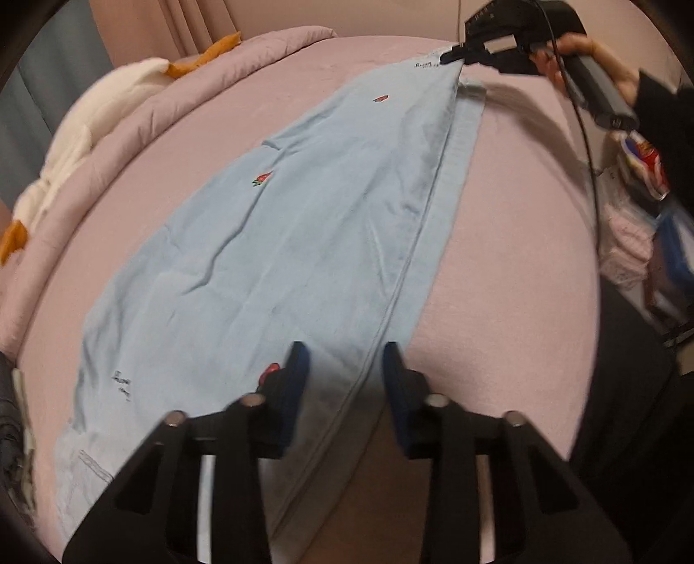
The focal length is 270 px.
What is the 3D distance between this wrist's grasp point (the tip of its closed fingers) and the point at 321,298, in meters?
0.030

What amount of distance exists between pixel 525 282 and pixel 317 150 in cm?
17.8

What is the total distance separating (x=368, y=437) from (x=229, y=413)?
6.1 centimetres

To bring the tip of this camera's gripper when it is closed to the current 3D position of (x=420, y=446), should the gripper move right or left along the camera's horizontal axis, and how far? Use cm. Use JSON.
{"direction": "right", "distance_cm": 2.1}

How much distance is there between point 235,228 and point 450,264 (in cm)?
14.1

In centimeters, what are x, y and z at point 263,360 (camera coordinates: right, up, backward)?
(-4.1, -3.8, -12.0)

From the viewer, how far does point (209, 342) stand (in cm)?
12.9

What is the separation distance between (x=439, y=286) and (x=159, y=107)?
57.2 cm

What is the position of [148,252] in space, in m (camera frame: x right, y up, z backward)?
(-0.171, 0.025, -0.178)

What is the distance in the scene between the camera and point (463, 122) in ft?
0.663

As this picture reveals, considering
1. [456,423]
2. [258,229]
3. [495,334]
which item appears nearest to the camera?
[456,423]

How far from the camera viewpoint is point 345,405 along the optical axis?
105 mm

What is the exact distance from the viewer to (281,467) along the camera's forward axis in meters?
0.091

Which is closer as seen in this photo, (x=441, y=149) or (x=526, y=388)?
(x=526, y=388)

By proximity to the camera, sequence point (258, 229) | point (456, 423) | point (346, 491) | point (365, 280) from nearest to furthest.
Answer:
1. point (456, 423)
2. point (346, 491)
3. point (365, 280)
4. point (258, 229)

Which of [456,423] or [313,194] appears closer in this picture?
[456,423]

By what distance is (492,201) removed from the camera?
153 millimetres

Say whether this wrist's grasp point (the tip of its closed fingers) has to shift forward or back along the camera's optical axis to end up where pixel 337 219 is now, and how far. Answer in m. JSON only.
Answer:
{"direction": "forward", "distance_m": 0.026}

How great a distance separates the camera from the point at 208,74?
0.382 meters

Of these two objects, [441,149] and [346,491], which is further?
[441,149]

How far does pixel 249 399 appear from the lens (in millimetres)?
71

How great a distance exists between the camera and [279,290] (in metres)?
0.139

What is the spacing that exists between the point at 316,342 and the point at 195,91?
570 millimetres

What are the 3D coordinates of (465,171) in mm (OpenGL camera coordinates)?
(86, 81, -168)

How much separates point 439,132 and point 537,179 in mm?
90

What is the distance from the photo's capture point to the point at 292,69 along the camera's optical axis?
387mm

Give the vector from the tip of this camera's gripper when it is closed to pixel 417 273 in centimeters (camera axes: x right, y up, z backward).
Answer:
(3.6, 3.9, -0.2)
